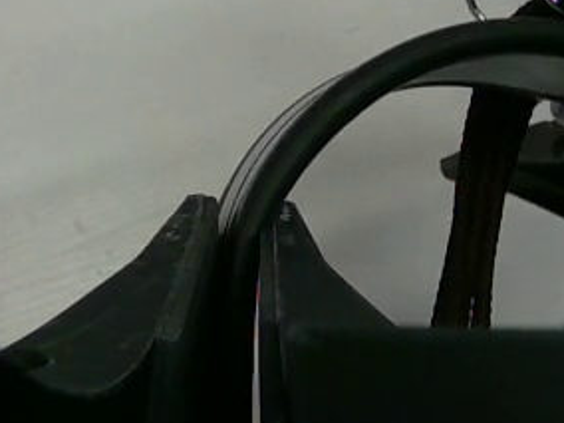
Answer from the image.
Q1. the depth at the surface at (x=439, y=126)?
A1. I'd say 469 millimetres.

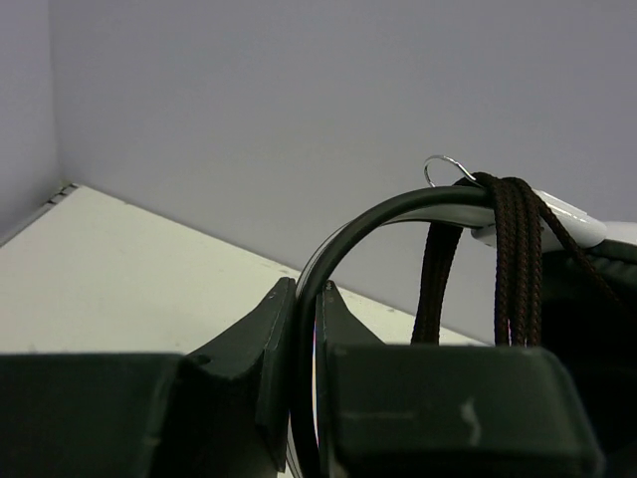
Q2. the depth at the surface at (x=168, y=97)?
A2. I'd say 603 millimetres.

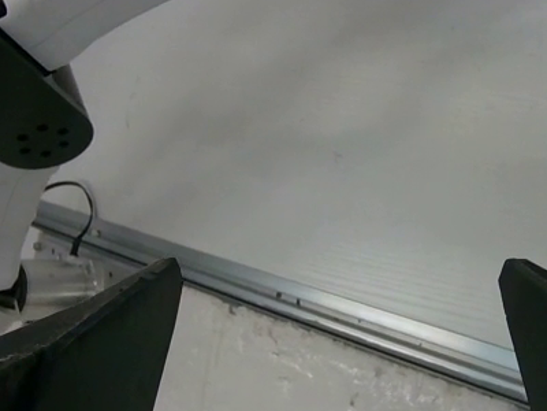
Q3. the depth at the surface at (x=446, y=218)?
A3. I'd say 402 millimetres.

